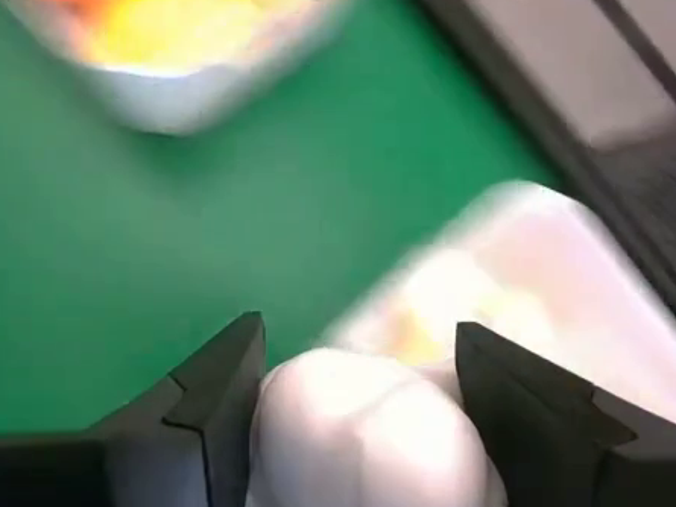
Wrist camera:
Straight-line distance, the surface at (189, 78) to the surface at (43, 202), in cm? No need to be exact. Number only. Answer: 10
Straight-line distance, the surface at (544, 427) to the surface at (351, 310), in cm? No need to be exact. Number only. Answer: 17
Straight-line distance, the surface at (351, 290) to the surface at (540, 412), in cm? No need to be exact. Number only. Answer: 17
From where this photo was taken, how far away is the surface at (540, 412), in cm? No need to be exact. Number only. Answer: 7
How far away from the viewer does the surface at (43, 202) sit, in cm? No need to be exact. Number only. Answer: 22
